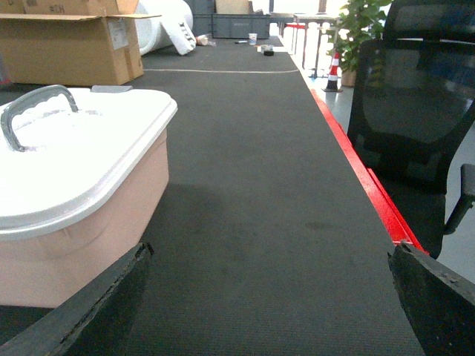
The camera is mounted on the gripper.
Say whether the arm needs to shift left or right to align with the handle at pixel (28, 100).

left

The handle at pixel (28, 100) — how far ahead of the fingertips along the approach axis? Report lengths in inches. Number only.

9.6

